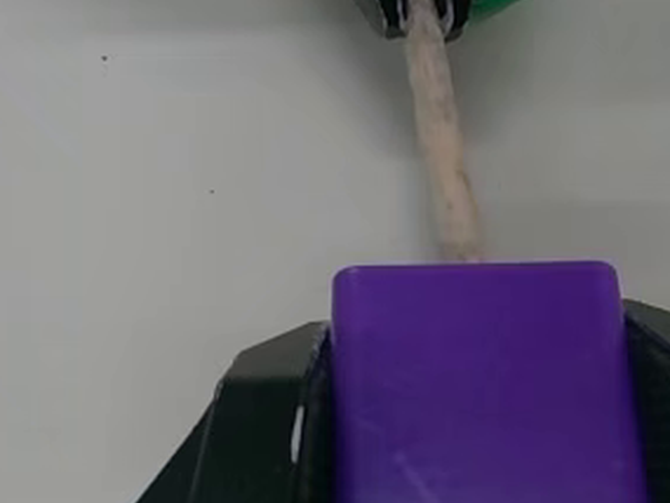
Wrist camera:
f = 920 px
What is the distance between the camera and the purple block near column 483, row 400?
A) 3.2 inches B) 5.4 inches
A) 3.2 inches
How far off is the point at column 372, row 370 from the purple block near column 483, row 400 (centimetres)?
1.0 centimetres.
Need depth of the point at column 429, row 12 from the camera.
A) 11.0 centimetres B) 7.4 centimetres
A) 11.0 centimetres
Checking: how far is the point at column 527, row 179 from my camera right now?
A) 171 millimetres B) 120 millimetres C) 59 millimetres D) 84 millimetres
B) 120 millimetres
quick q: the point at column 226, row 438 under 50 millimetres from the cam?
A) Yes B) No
B) No
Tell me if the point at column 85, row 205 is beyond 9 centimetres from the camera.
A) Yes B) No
A) Yes
